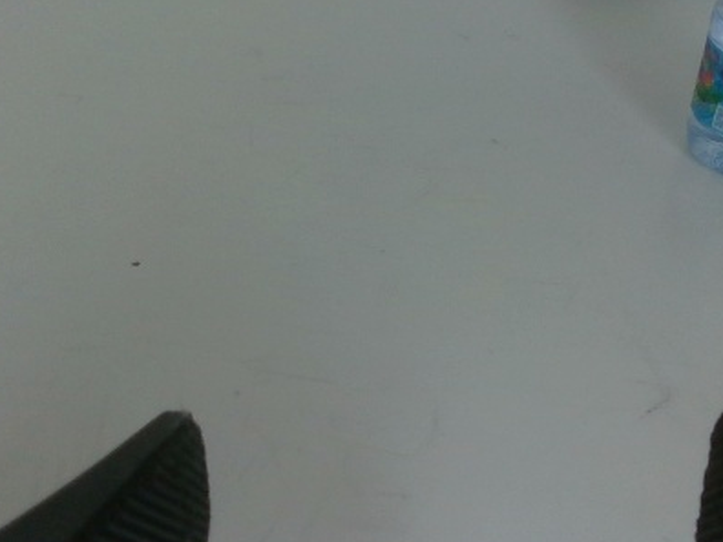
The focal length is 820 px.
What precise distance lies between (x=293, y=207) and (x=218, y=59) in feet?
0.527

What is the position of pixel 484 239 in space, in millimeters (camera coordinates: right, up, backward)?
(54, 14, -362)

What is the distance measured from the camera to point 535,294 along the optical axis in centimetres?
33.5

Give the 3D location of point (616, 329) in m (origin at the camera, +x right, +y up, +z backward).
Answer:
(0.099, -0.023, -0.318)

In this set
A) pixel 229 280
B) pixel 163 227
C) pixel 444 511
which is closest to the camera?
pixel 444 511

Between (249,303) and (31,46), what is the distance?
0.276 metres

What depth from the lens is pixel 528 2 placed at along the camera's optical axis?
567mm

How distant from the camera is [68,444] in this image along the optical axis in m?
0.281

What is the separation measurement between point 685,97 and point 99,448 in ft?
1.187

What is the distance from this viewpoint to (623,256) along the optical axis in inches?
13.88

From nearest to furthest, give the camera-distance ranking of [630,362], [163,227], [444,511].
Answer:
[444,511], [630,362], [163,227]

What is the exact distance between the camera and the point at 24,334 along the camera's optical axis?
0.321 meters

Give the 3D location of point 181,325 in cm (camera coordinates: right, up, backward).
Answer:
(-6.9, -2.1, -32.3)

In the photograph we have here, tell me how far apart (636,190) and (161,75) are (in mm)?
273

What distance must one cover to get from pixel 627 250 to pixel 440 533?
16.4cm

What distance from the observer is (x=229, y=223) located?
373mm

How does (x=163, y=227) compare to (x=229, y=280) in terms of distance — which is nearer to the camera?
(x=229, y=280)

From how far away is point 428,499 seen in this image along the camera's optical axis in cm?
26.2

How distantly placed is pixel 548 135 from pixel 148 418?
25.3cm

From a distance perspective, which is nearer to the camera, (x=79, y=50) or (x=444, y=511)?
(x=444, y=511)

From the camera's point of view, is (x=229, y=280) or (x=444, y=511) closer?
(x=444, y=511)

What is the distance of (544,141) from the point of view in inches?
16.73

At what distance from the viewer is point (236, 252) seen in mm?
357
